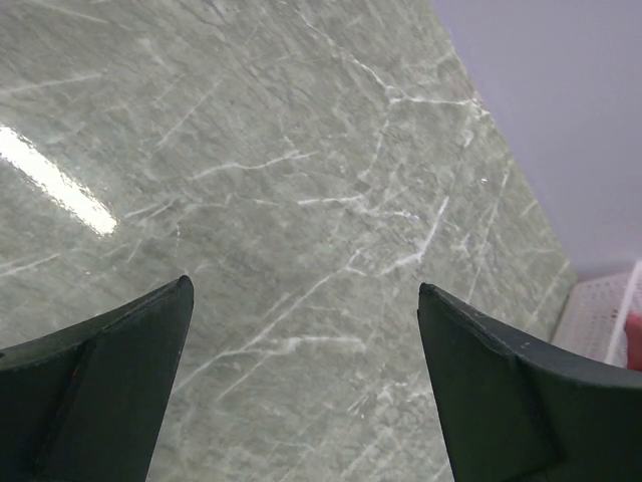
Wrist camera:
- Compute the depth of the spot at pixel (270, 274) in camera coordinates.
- 35.0cm.
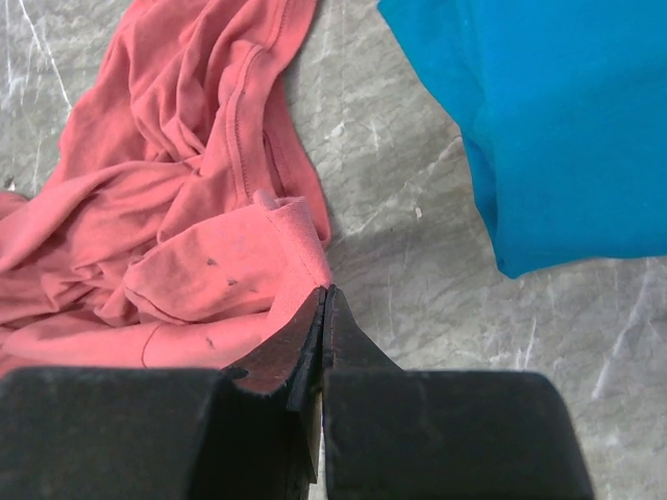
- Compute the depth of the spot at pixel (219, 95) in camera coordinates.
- 28.7cm.
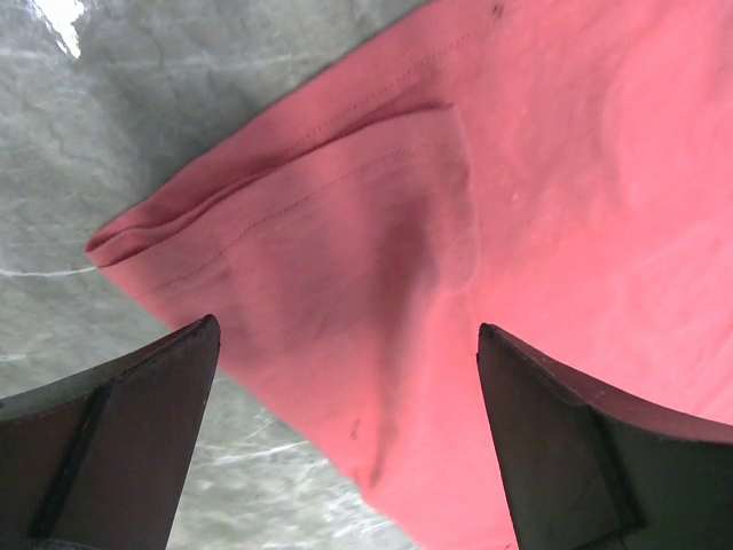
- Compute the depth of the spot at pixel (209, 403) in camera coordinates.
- 21.2cm.
